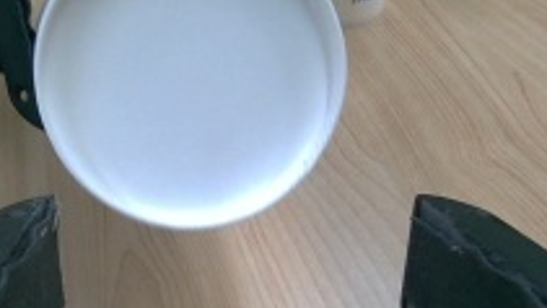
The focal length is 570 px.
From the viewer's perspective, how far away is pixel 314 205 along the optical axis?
0.270m

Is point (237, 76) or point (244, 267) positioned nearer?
point (237, 76)

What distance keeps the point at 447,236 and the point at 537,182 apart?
8.01 inches

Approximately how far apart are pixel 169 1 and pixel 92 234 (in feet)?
0.624

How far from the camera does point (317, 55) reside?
4.28 inches

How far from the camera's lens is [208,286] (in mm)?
241

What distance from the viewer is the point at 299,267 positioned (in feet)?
0.807

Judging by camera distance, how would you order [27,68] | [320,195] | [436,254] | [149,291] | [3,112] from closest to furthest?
[436,254] < [27,68] < [149,291] < [320,195] < [3,112]

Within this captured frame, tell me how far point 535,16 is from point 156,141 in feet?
1.052

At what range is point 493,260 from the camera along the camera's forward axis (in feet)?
0.267

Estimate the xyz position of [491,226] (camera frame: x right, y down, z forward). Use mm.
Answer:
(33, 11, 92)

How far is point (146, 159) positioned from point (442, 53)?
274mm

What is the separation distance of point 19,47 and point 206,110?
0.195 ft

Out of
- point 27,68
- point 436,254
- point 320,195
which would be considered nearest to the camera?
point 436,254

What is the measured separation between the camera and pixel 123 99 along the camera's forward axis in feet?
0.343

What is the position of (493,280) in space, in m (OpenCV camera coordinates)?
(0.029, 0.017, 0.079)

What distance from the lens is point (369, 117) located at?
312 mm

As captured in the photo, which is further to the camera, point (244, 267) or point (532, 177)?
point (532, 177)

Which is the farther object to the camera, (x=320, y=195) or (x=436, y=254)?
(x=320, y=195)

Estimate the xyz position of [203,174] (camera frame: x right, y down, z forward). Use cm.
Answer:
(-1.4, 0.4, 11.2)

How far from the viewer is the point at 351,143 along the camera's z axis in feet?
0.982

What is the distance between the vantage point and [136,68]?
0.341 feet
